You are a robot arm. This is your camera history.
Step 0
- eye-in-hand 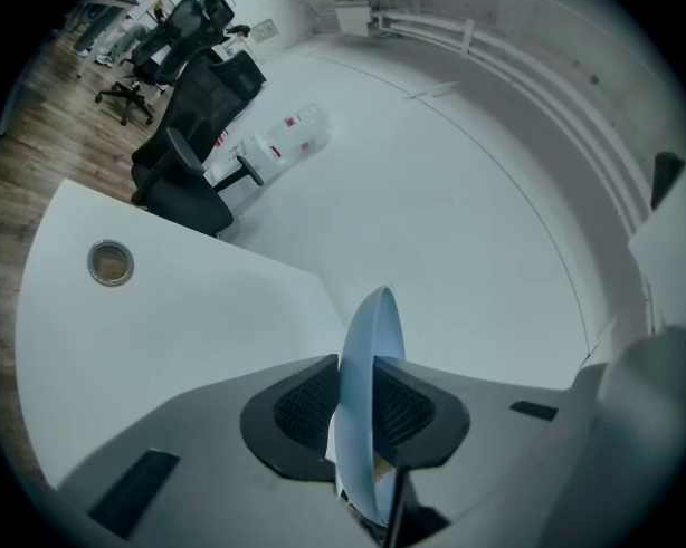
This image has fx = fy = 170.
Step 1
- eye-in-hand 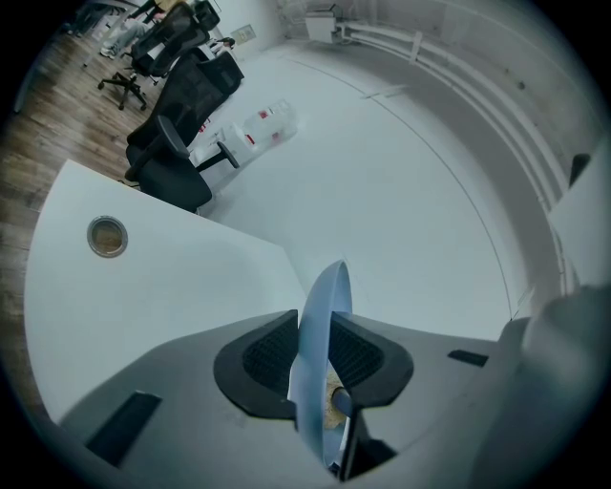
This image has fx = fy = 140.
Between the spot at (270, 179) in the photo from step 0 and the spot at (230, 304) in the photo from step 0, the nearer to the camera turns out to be the spot at (230, 304) in the photo from step 0.
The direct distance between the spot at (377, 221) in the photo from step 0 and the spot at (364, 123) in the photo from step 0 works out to 87 cm.
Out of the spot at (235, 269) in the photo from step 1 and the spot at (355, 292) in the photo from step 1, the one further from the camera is the spot at (355, 292) in the photo from step 1.
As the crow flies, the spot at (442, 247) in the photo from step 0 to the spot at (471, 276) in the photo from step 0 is 22 cm.
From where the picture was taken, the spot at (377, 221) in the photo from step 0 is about 90 cm away.
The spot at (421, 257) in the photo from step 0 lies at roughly 82 cm from the camera.
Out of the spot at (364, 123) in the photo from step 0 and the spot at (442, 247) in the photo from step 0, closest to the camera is the spot at (442, 247) in the photo from step 0.
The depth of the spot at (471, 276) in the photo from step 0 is 74 cm.
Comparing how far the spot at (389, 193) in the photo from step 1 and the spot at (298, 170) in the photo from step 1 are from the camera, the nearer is the spot at (389, 193) in the photo from step 1.
